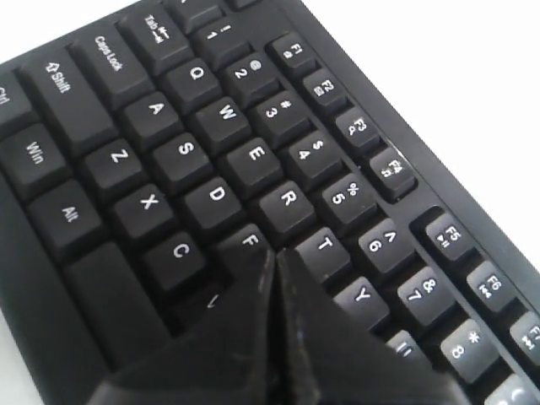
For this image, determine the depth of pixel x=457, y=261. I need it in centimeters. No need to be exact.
~13 cm

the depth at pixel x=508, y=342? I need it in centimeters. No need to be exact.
~13 cm

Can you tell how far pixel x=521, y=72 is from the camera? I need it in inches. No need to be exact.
~8 in

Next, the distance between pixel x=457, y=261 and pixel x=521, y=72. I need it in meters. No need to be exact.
~0.11 m

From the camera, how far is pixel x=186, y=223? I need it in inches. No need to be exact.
~5 in

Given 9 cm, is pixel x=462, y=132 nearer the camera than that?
no

